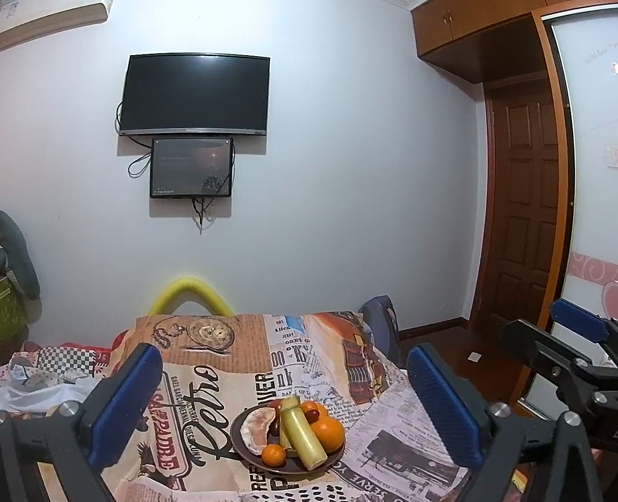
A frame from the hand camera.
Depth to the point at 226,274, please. I'd say 1.50 m.
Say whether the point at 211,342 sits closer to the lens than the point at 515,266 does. Yep
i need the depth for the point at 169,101 1.16 m, roughly.
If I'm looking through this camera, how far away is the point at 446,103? It's 1.83 m away.
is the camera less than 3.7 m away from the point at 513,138 Yep
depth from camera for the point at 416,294 Roughly 2.01 m.
